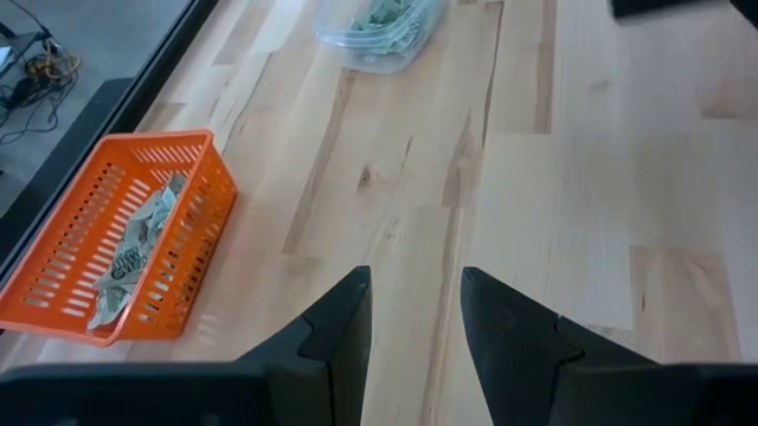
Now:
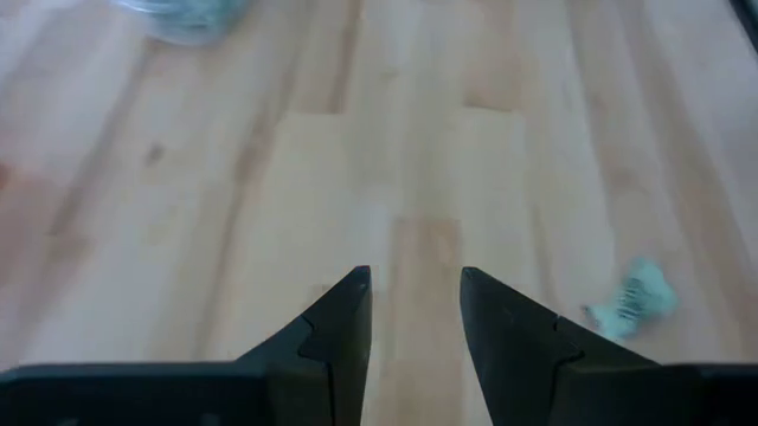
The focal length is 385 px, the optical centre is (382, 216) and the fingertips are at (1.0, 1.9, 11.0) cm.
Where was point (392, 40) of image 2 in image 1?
[597, 49]
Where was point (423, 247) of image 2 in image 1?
[675, 280]
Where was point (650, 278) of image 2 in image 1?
out of view
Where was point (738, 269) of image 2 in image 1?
out of view
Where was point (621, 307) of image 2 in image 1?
out of view
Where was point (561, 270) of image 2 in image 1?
out of view
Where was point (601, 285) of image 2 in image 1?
out of view
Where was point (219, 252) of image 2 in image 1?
[441, 277]
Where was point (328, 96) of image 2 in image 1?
[533, 114]
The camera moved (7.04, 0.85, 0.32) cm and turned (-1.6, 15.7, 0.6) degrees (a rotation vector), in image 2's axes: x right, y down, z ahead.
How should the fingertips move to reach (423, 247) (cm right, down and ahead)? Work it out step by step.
In image 1: (675, 280)
Lens distortion: small
With the camera's turn undone = (675, 280) rotated by (1.6, -15.7, -0.6) degrees = (534, 258)
Parallax in x = 534 − 423 = 111 px
Pixels from centre = 534 − 382 = 152 px
Depth = (focal length × move right − pixels from centre × move ahead) ÷ parallax = (385 × 7.04 − 152 × 0.32) ÷ 111 = (2710.4 − 48.64) ÷ 111 = 2661.76 ÷ 111 = 24.0 cm
Right of the camera = (x − centre x) × depth ÷ focal length = (423 − 382) × 24.0 ÷ 385 = 2.6 cm
Down from the camera = (y − centre y) × depth ÷ focal length = (247 − 216) × 24.0 ÷ 385 = 1.9 cm
From the fingertips = (right, down, depth) − fingertips = (2.6, 1.9, 24.0) − (1.0, 1.9, 11.0) = (1.6, 0.0, 13.0) cm
If I closed now, would that point be between the fingertips? no
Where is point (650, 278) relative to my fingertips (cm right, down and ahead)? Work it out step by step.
In image 1: out of view, so can't triangulate
Depth ≈ 21.6 cm
Right of the camera ≈ 15.3 cm
Down from the camera ≈ 3.5 cm
From the fingertips = (right, down, depth) − fingertips = (15.3, 3.5, 21.6) − (1.0, 1.9, 11.0) = (14.3, 1.6, 10.6) cm
If I closed now, would that point be between the fingertips? no
